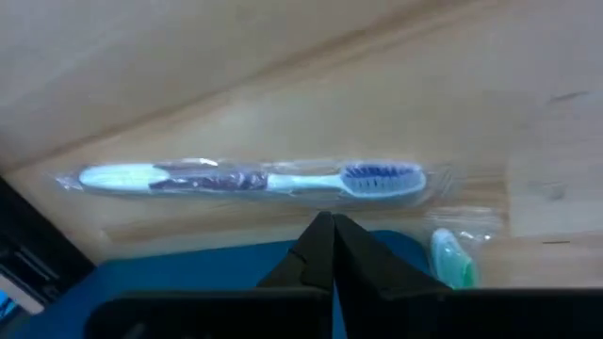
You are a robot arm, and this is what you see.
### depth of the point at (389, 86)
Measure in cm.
10.6

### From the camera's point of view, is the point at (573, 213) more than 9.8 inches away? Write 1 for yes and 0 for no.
0

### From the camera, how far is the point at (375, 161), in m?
0.124

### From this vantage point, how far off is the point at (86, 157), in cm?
16.7

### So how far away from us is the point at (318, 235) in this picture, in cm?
8.6

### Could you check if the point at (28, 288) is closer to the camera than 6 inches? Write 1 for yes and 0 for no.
0

